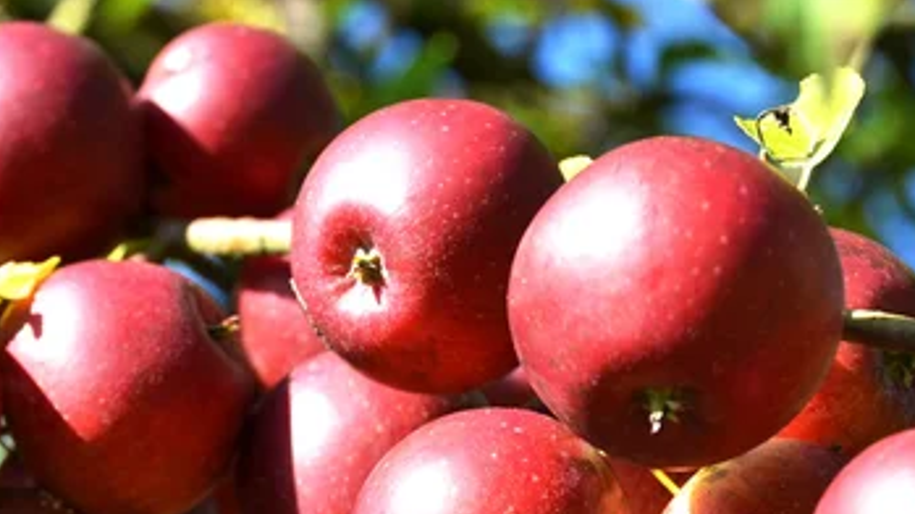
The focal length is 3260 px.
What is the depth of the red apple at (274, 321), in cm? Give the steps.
Edge pixels: (245, 262), (292, 368)
Actual size: about 2.8 cm
Size in the image = sqrt((292 - 245)^2 + (368 - 262)^2) = 116 px
Depth = focal length * actual size / size in the image = 3260 * 2.8 / 116 = 78.7 cm
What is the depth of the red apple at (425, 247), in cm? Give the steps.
Edge pixels: (427, 99), (427, 394)
Actual size: about 6.2 cm
Size in the image = 394 - 99 = 295 px
Depth = focal length * actual size / size in the image = 3260 * 6.2 / 295 = 68.5 cm
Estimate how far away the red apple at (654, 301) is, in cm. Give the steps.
Edge pixels: (507, 301), (843, 301)
Actual size: about 6.4 cm
Size in the image = 843 - 507 = 336 px
Depth = focal length * actual size / size in the image = 3260 * 6.4 / 336 = 62.1 cm
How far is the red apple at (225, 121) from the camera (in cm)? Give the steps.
Edge pixels: (143, 119), (339, 119)
Actual size: about 5.0 cm
Size in the image = 339 - 143 = 196 px
Depth = focal length * actual size / size in the image = 3260 * 5.0 / 196 = 83.2 cm
